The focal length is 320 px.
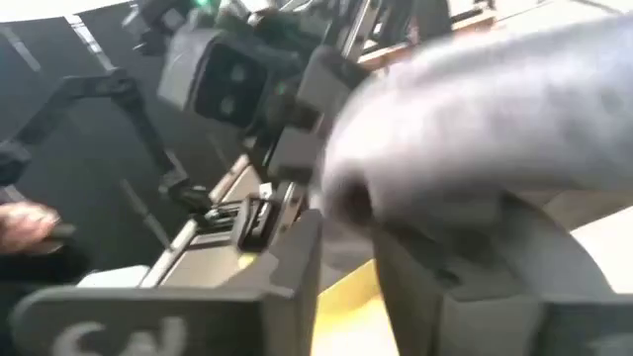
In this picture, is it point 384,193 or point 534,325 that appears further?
point 384,193

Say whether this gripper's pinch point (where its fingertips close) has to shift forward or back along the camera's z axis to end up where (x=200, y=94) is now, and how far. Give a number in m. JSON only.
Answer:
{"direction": "forward", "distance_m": 0.066}

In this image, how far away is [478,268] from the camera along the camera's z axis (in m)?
0.07

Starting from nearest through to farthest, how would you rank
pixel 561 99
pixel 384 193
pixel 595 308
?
pixel 595 308, pixel 561 99, pixel 384 193

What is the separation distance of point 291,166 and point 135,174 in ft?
7.92

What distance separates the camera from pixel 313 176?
19.1cm

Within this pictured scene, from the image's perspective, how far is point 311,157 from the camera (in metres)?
0.18

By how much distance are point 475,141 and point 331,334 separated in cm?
43.9

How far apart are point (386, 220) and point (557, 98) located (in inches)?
1.86

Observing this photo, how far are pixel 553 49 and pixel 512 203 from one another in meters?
0.04

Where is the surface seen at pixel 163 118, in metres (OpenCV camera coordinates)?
(-1.245, -0.492, 2.632)

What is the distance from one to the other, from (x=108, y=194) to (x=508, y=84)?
243.6 cm

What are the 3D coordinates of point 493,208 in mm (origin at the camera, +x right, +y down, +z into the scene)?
(45, 8, 81)

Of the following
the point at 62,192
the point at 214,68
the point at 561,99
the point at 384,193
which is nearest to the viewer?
the point at 561,99

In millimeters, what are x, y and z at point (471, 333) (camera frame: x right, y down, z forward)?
(25, 25, 50)

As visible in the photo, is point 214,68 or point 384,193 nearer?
point 384,193

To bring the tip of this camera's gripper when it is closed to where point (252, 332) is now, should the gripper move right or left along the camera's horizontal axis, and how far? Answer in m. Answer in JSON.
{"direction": "left", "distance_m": 0.018}

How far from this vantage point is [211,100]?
0.18 metres

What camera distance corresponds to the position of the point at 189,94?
0.566 feet

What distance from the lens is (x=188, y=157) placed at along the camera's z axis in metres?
2.81

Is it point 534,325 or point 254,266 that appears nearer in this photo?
point 534,325

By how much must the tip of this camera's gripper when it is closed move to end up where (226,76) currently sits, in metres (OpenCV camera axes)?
(-0.060, -0.075, 0.071)

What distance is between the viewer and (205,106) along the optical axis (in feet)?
0.58

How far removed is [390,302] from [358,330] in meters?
0.39

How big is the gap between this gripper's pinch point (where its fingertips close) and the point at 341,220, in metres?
0.01

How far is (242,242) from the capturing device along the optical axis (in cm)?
20.6

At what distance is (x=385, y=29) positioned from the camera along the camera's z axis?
205mm
